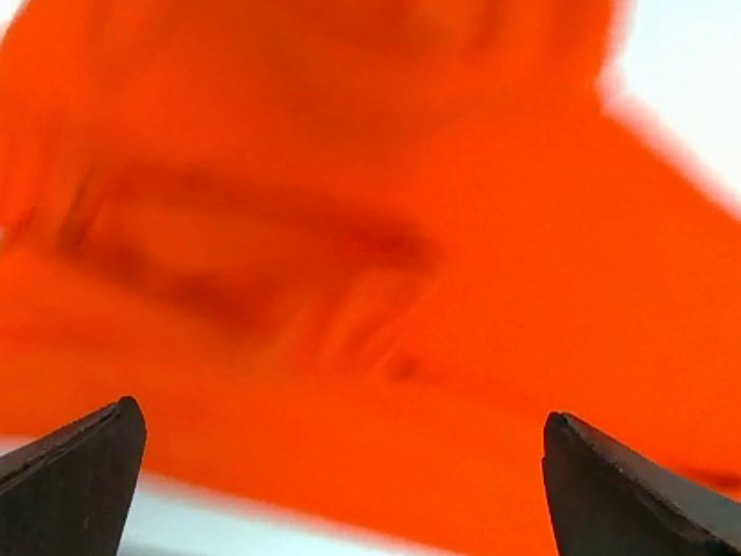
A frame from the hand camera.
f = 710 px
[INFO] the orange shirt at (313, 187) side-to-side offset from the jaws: 22 mm left
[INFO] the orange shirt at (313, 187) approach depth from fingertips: 179 mm
